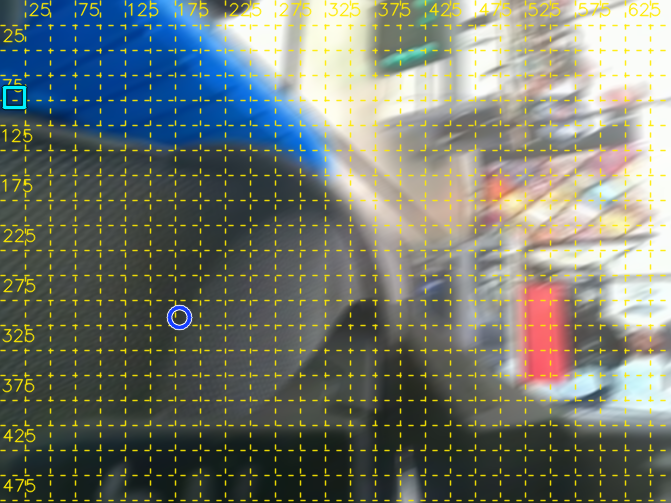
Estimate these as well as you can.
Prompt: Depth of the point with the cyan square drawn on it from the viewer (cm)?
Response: 29.2cm

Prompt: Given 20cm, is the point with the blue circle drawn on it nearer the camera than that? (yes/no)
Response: Yes

